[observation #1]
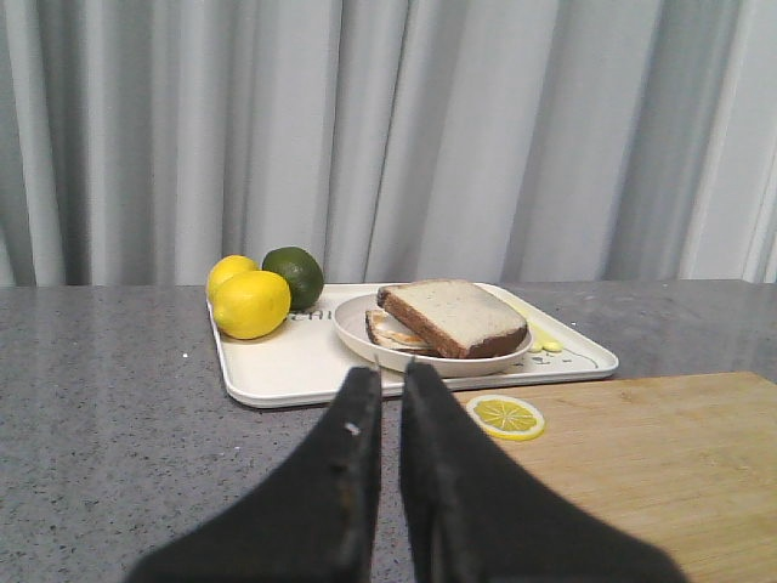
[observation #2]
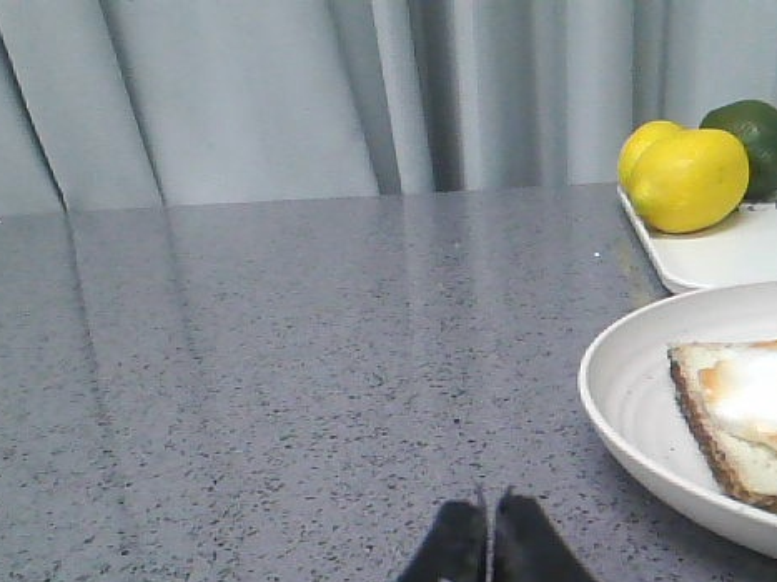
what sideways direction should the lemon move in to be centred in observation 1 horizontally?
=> right
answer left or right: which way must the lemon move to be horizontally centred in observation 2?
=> left
